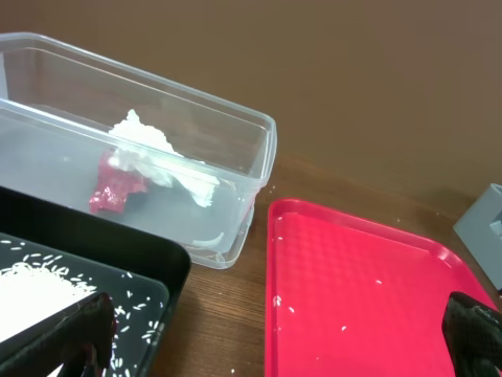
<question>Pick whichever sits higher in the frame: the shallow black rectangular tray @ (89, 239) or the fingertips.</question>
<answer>In the frame, the shallow black rectangular tray @ (89, 239) appears higher than the fingertips.</answer>
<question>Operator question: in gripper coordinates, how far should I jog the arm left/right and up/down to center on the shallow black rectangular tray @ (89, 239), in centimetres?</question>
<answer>You'd move 16.0 centimetres to the left and 8.8 centimetres down.</answer>
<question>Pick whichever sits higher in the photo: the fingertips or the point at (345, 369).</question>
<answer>In the photo, the fingertips appear higher than the point at (345, 369).</answer>
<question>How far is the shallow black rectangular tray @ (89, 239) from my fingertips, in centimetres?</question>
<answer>Looks like 24.4 centimetres.</answer>
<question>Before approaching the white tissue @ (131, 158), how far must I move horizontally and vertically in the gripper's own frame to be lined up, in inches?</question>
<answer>The alignment correction needed for the white tissue @ (131, 158) in the gripper frame is 4.9 inches to the left and 1.1 inches down.</answer>
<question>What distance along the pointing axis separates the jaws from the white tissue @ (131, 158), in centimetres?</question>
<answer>I'd say 19.1 centimetres.</answer>
